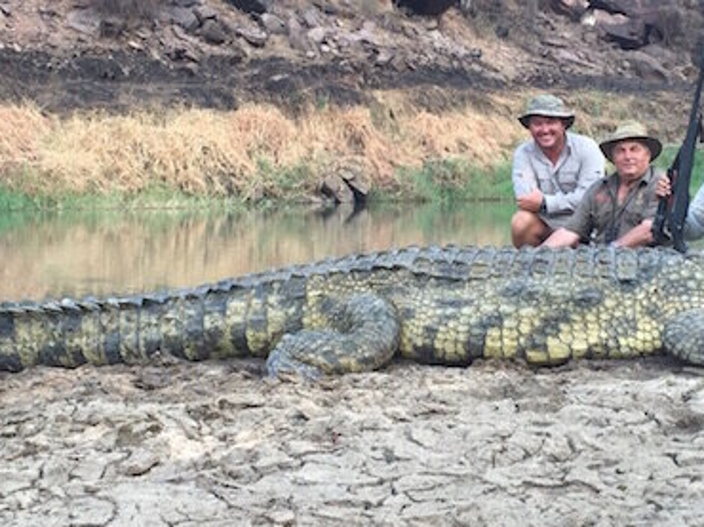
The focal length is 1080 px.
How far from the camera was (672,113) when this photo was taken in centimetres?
2595

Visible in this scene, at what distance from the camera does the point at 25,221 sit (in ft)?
46.5

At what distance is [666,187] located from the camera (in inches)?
257

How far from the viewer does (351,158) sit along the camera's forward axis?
788 inches

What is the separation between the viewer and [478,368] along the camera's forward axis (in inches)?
200

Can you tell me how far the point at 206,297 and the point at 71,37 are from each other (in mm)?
17760

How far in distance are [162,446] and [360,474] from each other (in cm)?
73

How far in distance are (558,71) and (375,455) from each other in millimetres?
26603

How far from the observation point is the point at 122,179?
17.3 m

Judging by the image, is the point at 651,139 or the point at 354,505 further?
the point at 651,139

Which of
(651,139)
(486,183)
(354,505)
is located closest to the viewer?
(354,505)

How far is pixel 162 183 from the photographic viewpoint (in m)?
17.7

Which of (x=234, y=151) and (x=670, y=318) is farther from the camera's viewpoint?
(x=234, y=151)

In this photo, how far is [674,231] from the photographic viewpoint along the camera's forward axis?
6286 mm

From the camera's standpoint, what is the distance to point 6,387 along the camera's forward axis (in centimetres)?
499

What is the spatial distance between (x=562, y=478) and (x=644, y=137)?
12.3ft

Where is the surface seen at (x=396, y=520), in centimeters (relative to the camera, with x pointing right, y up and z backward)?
(11, -64, -273)

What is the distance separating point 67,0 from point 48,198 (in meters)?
8.47

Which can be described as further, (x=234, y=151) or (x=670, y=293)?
(x=234, y=151)

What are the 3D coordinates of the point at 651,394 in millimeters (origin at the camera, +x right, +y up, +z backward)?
(1131, -493, -4085)

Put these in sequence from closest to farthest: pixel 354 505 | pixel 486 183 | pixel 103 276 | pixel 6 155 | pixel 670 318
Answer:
pixel 354 505
pixel 670 318
pixel 103 276
pixel 6 155
pixel 486 183

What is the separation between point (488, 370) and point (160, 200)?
1299 cm

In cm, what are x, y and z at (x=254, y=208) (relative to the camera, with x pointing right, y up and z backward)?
(-158, 90, -1748)
